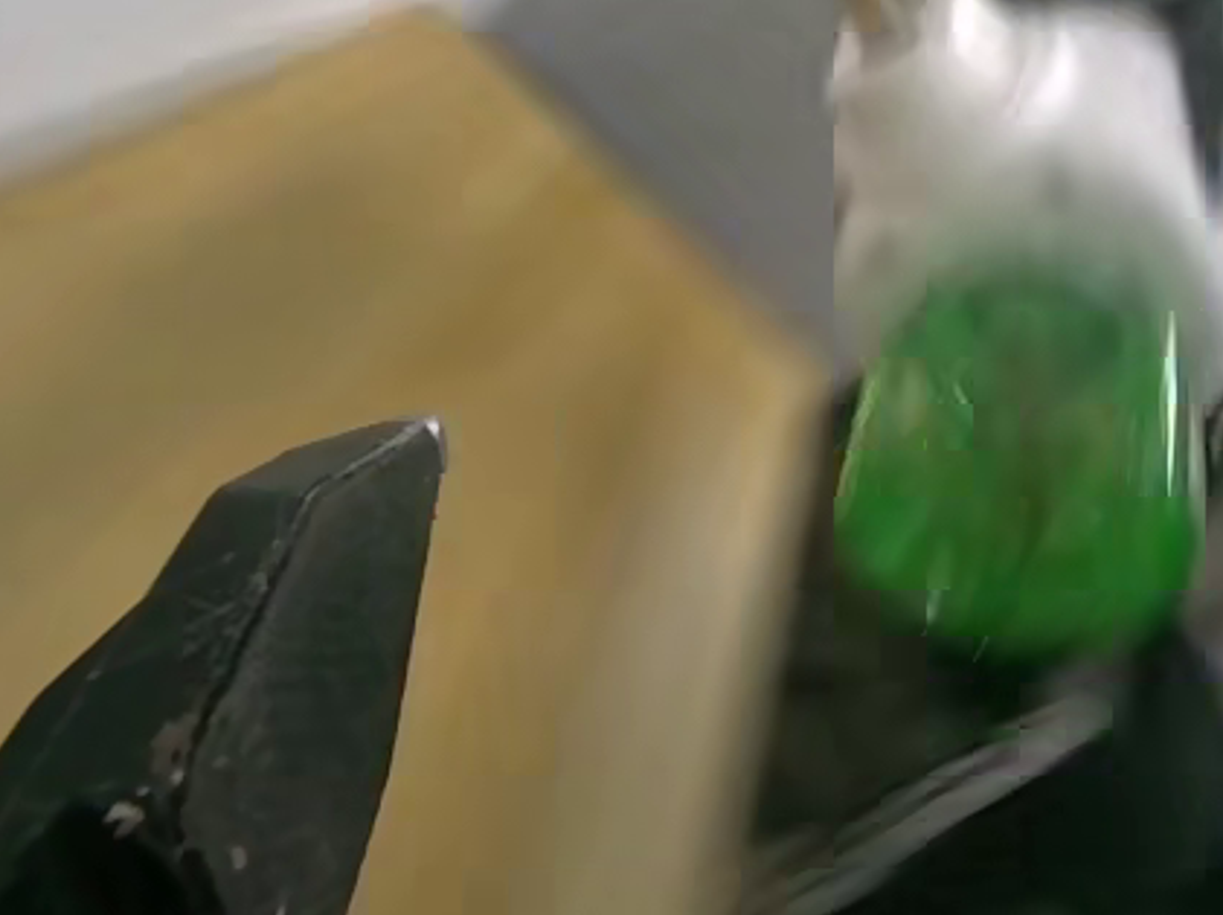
### What is the distance between the camera and the green liquid bottle located at (1021, 460)?
A. 0.224 m
B. 0.407 m
C. 0.068 m
D. 0.123 m
D. 0.123 m

### Estimate the green liquid bottle located at (1021, 460)'s real width, not how big it looks in the image.
A. 0.065 m
B. 0.038 m
B. 0.038 m

